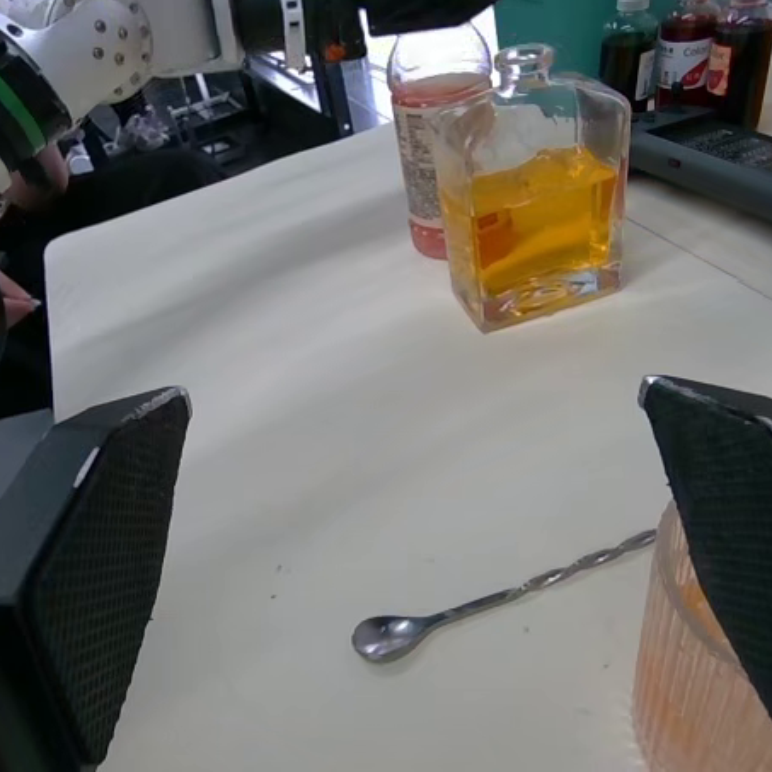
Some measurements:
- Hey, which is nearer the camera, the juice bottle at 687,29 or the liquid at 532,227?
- the liquid
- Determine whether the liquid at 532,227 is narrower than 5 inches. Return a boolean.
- true
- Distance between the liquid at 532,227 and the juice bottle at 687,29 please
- 9.7 inches
